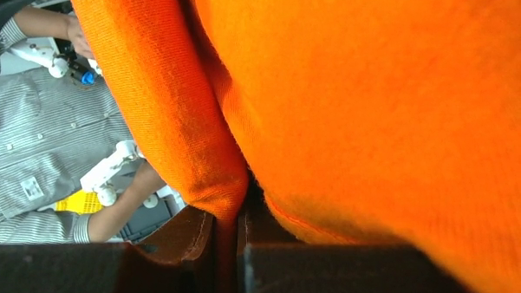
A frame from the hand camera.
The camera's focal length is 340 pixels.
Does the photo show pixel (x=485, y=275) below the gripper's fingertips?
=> yes
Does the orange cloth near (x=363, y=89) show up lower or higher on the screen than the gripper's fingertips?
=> higher
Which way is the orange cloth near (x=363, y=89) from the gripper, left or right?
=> right
